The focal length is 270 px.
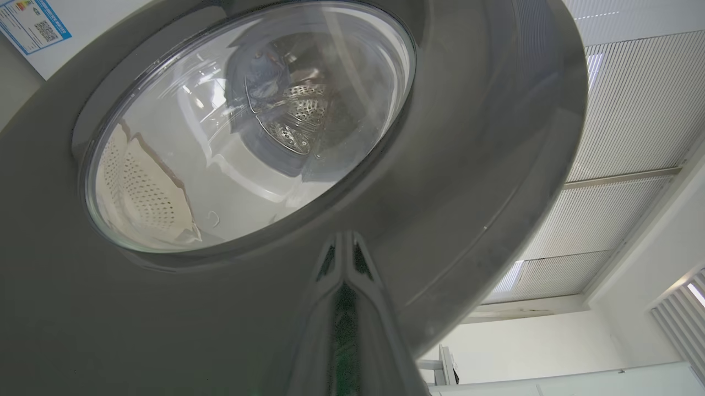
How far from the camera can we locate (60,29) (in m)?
0.37

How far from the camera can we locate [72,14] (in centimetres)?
35.2

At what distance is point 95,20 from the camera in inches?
14.17

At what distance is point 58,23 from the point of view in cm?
36.1
